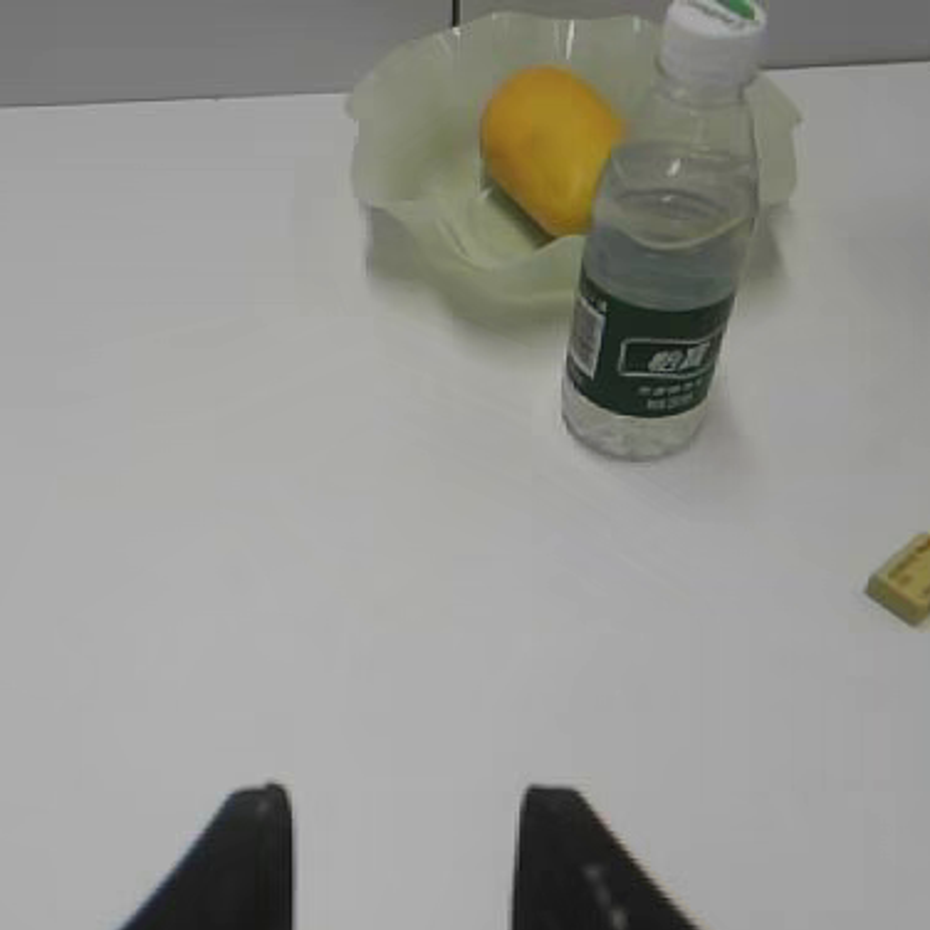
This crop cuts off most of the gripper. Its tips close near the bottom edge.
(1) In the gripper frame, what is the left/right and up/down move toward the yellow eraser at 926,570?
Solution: It's 0.193 m to the right and 0.088 m down.
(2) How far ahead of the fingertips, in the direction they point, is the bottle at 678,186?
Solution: Looks like 0.330 m.
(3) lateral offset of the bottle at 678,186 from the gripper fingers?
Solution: Maybe 0.098 m to the right.
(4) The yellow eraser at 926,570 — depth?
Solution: 0.439 m from the camera.
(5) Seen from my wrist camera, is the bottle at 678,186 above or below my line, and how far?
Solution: You need 0.043 m up.
